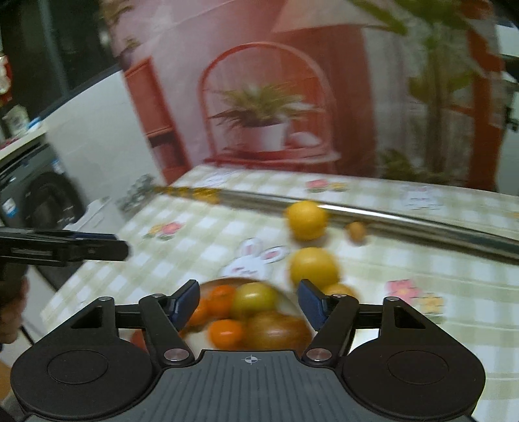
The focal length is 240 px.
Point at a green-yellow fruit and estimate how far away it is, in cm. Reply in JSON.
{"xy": [255, 297], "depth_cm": 23.2}
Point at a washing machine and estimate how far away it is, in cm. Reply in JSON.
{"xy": [42, 201], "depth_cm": 106.1}
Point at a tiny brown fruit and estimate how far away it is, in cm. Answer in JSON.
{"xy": [356, 230], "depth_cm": 30.2}
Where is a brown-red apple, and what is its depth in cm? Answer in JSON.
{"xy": [276, 331], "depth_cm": 18.0}
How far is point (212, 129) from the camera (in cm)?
74.3
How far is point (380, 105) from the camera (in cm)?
47.6
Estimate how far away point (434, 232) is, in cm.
25.3
